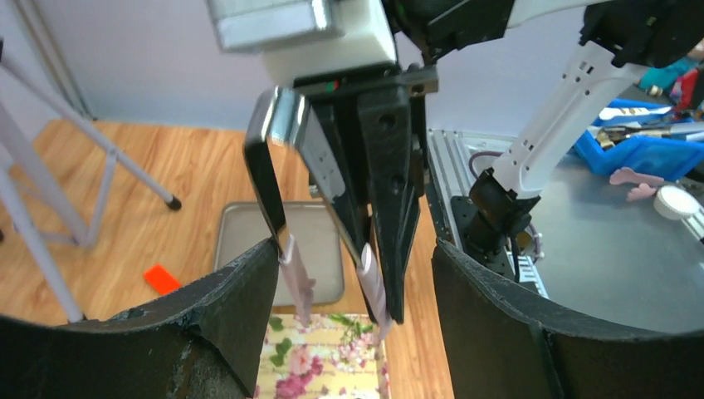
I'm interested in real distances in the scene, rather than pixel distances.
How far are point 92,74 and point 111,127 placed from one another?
10.7cm

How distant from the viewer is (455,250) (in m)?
0.127

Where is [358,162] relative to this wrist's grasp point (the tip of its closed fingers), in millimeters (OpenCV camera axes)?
(1, -38, 31)

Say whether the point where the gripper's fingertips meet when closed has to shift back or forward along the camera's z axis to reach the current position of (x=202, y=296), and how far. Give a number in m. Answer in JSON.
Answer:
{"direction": "back", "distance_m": 0.064}

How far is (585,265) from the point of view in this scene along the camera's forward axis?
2.000ft

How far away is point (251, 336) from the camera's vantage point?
0.107 m

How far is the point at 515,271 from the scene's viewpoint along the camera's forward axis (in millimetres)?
574

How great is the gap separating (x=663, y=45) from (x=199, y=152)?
2.209 ft

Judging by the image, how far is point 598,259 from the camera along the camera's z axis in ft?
2.038

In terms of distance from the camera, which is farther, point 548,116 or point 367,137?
point 548,116

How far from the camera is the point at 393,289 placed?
0.192 meters

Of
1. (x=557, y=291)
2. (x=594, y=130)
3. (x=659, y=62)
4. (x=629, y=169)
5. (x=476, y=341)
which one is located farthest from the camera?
(x=594, y=130)

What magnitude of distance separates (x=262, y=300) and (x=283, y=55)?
4.00 inches

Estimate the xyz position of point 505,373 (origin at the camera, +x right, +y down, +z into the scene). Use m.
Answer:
(0.031, 0.037, 0.076)

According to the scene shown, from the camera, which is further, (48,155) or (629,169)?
(629,169)

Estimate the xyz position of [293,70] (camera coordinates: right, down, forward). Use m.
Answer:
(-0.029, -0.060, 0.161)

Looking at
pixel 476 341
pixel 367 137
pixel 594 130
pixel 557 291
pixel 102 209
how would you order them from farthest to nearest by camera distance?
pixel 594 130, pixel 557 291, pixel 102 209, pixel 367 137, pixel 476 341

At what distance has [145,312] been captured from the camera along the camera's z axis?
0.243ft

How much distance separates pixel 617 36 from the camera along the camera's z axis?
0.359 meters

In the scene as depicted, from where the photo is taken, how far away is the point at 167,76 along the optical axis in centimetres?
68.9

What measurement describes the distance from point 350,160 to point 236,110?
65.2 centimetres

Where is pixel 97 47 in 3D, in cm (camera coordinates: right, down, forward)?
(-47.2, -28.0, 64.2)

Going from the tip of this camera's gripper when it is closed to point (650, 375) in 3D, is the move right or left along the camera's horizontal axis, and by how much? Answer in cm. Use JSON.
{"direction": "right", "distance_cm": 3.7}

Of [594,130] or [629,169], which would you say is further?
[594,130]

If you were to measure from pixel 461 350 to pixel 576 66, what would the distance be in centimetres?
41.0

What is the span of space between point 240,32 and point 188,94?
0.694m

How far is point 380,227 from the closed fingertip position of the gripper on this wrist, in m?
0.035
